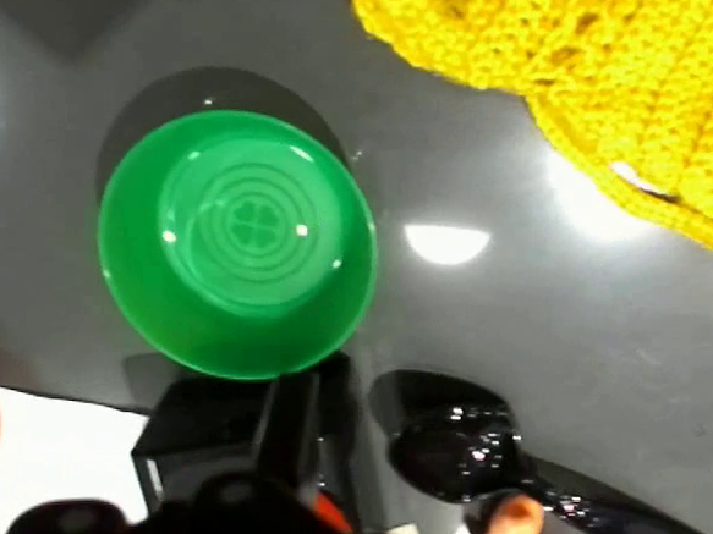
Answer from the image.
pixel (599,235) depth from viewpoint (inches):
16.4
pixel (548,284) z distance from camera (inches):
16.8
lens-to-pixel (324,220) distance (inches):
16.5
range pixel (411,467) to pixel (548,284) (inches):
4.3
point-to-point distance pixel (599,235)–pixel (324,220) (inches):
5.1
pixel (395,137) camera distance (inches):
16.2
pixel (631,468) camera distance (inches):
17.7
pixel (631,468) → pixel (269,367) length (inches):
7.6
